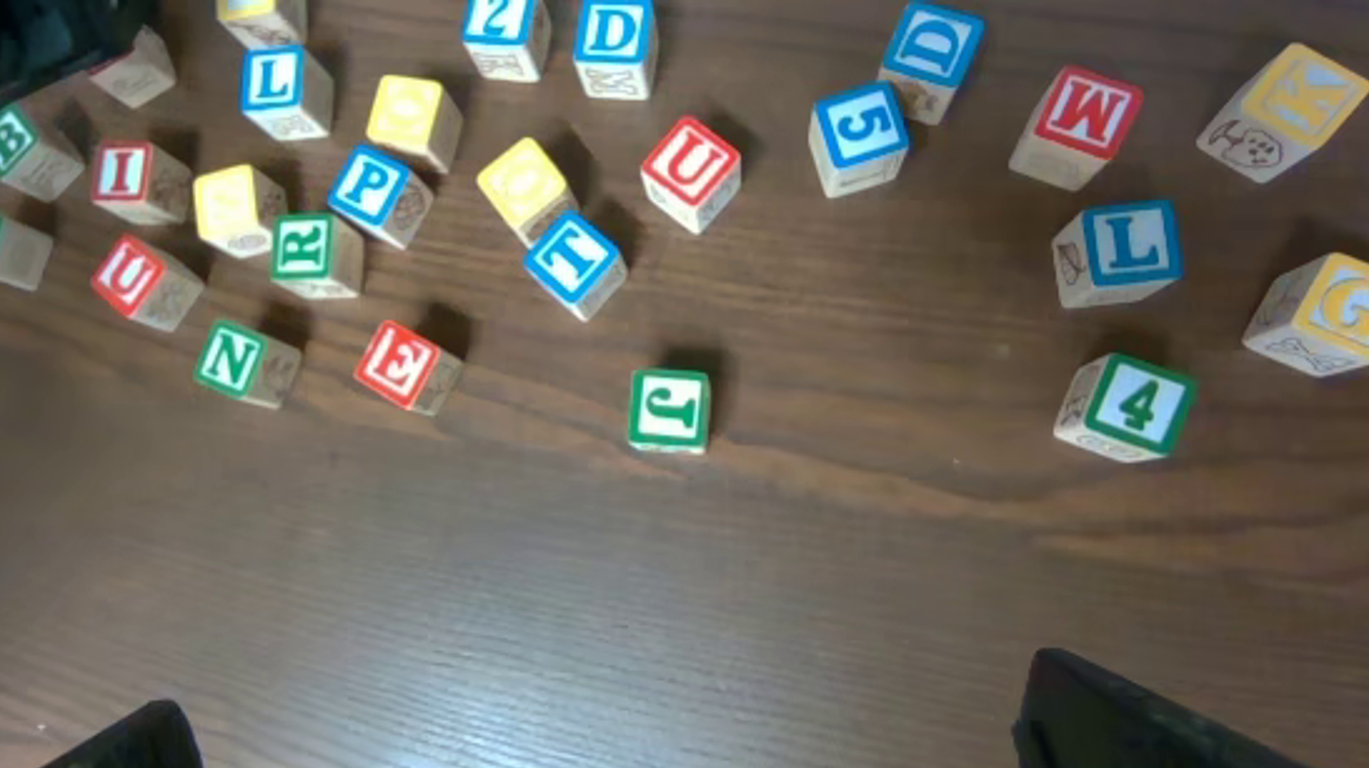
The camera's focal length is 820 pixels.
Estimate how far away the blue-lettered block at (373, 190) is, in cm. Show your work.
Physical span ≈ 4.0 cm
Endpoints: (340, 172), (423, 219)
Apparent span = √((423 − 340)² + (219 − 172)²) = 95 px
Depth = focal length × physical span ÷ apparent span = 820 × 4.0 ÷ 95 = 34.5 cm
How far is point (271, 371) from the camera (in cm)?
36.9
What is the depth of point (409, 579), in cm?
36.6
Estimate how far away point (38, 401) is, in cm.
41.4
